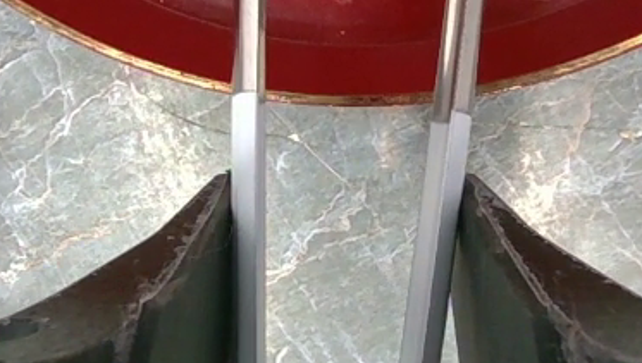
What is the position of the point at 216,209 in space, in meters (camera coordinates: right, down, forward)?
(-0.017, 0.004, 0.122)

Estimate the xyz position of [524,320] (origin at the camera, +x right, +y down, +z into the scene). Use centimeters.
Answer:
(2.4, 1.6, 8.7)

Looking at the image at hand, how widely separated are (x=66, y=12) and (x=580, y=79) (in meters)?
0.130

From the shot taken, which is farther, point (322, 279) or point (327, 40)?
point (322, 279)

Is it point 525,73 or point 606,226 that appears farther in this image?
point 606,226

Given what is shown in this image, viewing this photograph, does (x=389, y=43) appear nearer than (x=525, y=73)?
No

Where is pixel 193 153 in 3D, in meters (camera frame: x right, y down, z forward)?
(-0.035, -0.008, 0.211)

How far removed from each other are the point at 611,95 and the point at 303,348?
0.372 feet

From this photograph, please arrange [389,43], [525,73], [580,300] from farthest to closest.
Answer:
[389,43], [525,73], [580,300]

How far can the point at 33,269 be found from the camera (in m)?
0.231

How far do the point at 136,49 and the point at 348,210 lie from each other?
0.239 ft

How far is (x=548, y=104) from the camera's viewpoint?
192 millimetres

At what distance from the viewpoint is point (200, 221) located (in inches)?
4.57

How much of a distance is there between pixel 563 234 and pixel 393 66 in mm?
69

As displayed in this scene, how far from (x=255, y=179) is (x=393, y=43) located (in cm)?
7.2

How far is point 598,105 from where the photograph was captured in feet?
0.623

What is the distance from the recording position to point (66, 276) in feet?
0.757

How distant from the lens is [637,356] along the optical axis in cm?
6.1

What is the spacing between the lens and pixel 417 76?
17.4 cm

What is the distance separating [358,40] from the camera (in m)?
0.189

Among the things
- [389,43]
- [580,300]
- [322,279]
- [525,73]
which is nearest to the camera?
[580,300]

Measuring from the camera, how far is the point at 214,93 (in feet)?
0.672

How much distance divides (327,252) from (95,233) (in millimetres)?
69
